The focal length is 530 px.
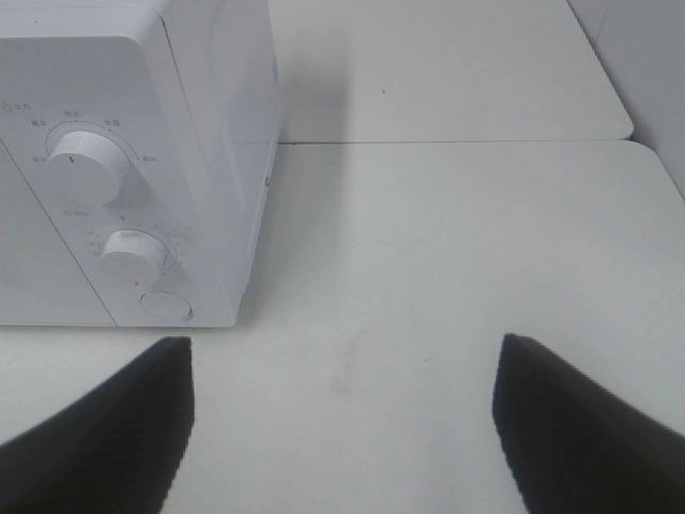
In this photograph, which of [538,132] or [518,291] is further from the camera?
[538,132]

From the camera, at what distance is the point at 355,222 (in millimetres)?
509

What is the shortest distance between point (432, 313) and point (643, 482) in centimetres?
37.1

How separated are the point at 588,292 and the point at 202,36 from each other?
1.162 ft

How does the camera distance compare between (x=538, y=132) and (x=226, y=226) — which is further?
(x=538, y=132)

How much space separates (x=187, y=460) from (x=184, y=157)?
0.205 meters

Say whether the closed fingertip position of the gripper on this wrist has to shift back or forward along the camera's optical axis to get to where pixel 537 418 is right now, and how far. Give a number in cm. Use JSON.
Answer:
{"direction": "back", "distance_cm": 2.1}

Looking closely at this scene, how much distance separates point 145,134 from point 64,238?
0.362 feet

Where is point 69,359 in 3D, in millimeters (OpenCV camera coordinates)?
(-213, 96, 420)

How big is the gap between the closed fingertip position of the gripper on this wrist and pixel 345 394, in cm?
28.2

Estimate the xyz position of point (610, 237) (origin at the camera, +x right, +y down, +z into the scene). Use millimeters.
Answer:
(242, 1, 486)

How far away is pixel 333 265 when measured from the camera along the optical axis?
18.67 inches

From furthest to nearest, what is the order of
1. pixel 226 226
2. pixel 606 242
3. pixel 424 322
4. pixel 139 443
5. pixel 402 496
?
pixel 606 242 → pixel 424 322 → pixel 226 226 → pixel 402 496 → pixel 139 443

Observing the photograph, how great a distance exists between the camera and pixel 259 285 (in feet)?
1.514

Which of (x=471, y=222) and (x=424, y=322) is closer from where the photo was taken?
(x=424, y=322)

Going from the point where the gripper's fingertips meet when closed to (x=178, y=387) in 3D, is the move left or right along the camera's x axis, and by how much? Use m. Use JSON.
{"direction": "left", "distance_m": 0.034}

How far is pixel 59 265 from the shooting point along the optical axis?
364mm

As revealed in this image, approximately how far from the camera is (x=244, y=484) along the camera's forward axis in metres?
0.350

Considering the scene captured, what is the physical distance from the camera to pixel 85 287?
1.251 feet

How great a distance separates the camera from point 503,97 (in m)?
0.637

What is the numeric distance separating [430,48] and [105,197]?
1.808ft

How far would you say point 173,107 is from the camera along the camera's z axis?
11.19 inches

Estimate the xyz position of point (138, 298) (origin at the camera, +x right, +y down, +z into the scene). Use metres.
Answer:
(-0.147, 0.045, 0.387)

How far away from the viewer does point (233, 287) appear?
0.405 metres

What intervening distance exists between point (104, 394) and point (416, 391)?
0.326 metres

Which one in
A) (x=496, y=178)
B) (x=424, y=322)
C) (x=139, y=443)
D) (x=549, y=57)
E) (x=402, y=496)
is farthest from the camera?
(x=549, y=57)

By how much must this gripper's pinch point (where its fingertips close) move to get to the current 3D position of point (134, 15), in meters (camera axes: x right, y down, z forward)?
(-0.099, -0.136, 0.136)
